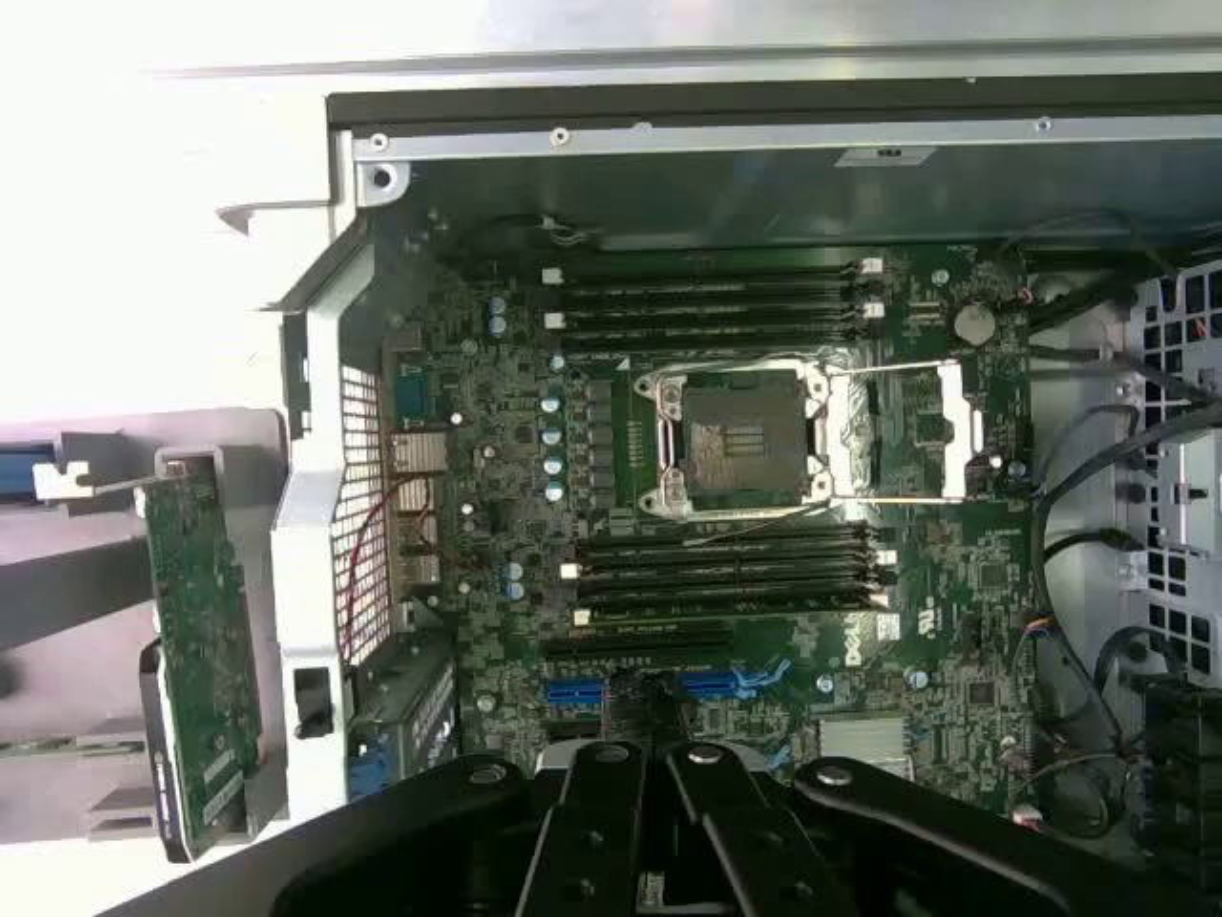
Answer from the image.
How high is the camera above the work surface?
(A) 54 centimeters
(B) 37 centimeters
B
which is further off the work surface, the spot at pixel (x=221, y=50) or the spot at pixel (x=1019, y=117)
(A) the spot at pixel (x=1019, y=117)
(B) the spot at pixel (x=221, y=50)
A
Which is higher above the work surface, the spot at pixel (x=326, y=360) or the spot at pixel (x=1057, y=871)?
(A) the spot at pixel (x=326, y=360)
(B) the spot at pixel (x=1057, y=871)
B
